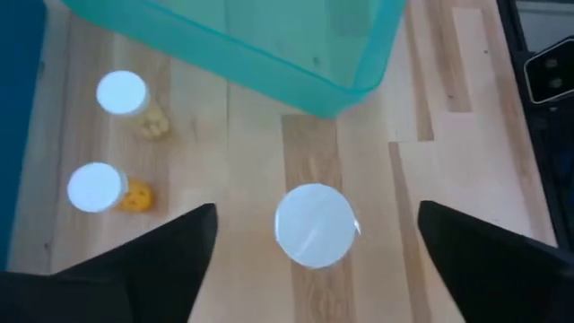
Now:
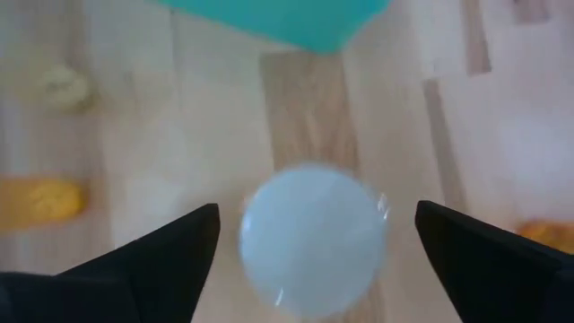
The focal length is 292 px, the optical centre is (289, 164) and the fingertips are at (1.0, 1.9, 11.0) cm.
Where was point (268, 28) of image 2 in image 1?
[289, 99]
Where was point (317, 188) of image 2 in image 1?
[318, 197]
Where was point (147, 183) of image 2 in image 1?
[197, 193]
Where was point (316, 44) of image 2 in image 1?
[320, 113]
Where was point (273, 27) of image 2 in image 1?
[292, 99]
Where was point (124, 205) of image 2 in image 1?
[179, 206]
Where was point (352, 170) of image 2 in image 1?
[339, 192]
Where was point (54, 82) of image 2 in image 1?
[150, 119]
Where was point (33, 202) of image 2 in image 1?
[127, 195]
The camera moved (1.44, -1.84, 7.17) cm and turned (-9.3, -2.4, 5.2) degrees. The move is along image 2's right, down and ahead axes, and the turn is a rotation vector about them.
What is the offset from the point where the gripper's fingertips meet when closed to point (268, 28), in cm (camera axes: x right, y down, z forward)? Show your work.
Match in image 1: (289, 99)
Lens distortion: small
Corrected for the turn = (289, 99) rotated by (9.3, 2.4, -5.2) degrees = (293, 47)
Disparity in x = 293 - 268 = 25 px
Pixels from centre = 293 - 289 = 4 px
Depth = (focal length × move right - pixels from centre × move ahead) / disparity = (292 × 1.44 - 4 × 7.17) / 25 = (420.48 - 28.68) / 25 = 391.8 / 25 = 15.7 cm
Right of the camera = (x - centre x) × depth / focal length = (268 - 289) × 15.7 / 292 = -1.1 cm
Down from the camera = (y - centre y) × depth / focal length = (28 - 164) × 15.7 / 292 = -7.3 cm
From the fingertips = (right, down, depth) - fingertips = (-1.1, -7.3, 15.7) - (1.0, 1.9, 11.0) = (-2.1, -9.2, 4.7) cm
Would the fingertips close on that exact spot? no
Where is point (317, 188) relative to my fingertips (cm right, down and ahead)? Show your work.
Match in image 1: (318, 197)
Lens distortion: small
Corrected for the turn = (318, 197) rotated by (9.3, 2.4, -5.2) degrees = (331, 146)
Disparity in y = 146 - 188 = -42 px
Pixels from centre = 146 - 164 = -18 px
Depth = (focal length × move down - pixels from centre × move ahead) / disparity = (292 × (-1.84) - (-18) × 7.17) / (-42) = (-537.28 - (-129.06)) / (-42) = -408.22 / (-42) = 9.7 cm
Right of the camera = (x - centre x) × depth / focal length = (317 - 289) × 9.7 / 292 = 0.9 cm
Down from the camera = (y - centre y) × depth / focal length = (188 - 164) × 9.7 / 292 = 0.8 cm
From the fingertips = (right, down, depth) - fingertips = (0.9, 0.8, 9.7) - (1.0, 1.9, 11.0) = (-0.1, -1.1, -1.3) cm
Would the fingertips close on that exact spot? maybe
